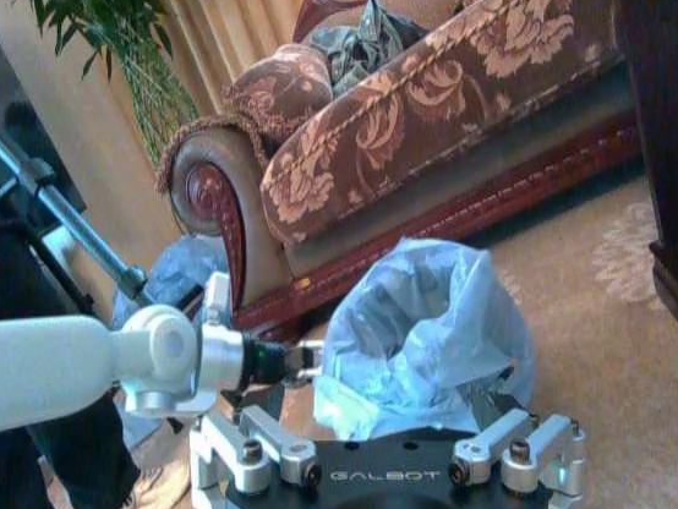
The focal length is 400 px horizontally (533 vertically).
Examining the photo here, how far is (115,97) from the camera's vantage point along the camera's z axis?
9.084ft

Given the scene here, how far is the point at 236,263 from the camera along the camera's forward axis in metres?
1.30

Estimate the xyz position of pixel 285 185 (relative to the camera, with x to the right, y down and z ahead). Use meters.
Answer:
(-0.146, -0.143, 1.116)

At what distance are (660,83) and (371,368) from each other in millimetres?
543

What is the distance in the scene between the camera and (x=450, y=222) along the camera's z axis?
1086 millimetres

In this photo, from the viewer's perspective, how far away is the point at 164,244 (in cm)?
275.5

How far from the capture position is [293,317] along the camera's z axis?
1.31 metres

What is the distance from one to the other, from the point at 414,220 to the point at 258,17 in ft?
5.99

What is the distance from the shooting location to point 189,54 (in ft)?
8.85

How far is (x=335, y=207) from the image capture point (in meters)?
1.08

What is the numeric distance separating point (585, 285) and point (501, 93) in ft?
1.19

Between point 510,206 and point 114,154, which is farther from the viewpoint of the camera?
point 114,154

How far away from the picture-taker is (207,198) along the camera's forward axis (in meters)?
1.26

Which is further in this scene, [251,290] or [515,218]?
[251,290]

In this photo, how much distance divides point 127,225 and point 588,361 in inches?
107.68

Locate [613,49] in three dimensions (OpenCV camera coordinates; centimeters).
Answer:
(57.0, -31.8, 81.1)

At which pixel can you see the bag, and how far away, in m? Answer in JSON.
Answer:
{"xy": [427, 327], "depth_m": 0.436}

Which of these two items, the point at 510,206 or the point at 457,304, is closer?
the point at 457,304
